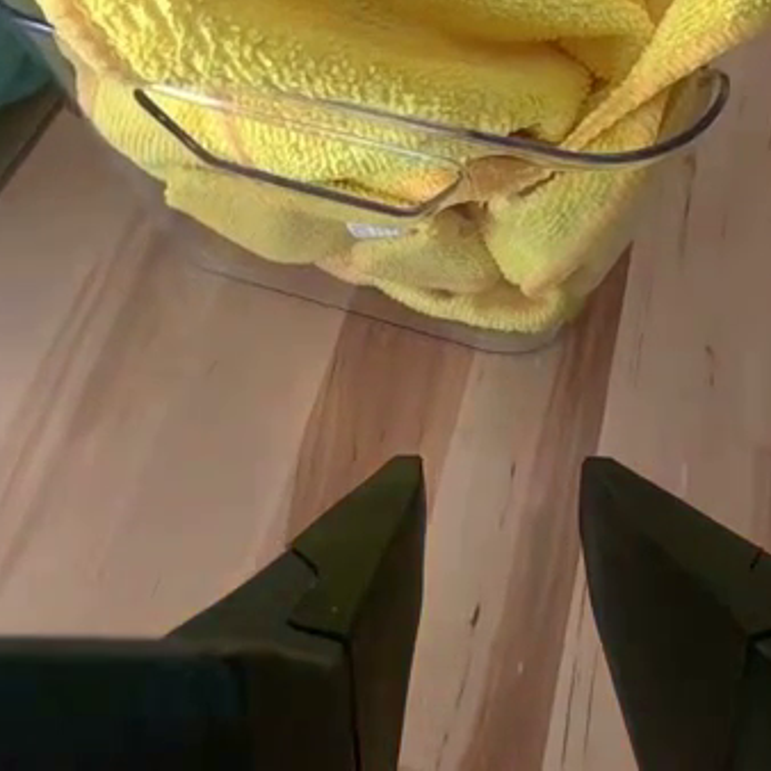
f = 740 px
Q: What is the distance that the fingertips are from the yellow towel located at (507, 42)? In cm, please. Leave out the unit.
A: 10.1
